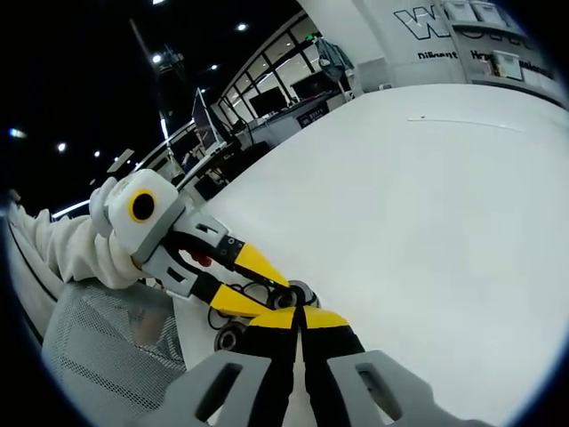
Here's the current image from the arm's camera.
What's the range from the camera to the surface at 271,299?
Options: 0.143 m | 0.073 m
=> 0.143 m
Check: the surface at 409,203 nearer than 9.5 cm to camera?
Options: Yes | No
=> No
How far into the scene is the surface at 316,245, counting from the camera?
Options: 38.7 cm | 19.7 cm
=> 19.7 cm
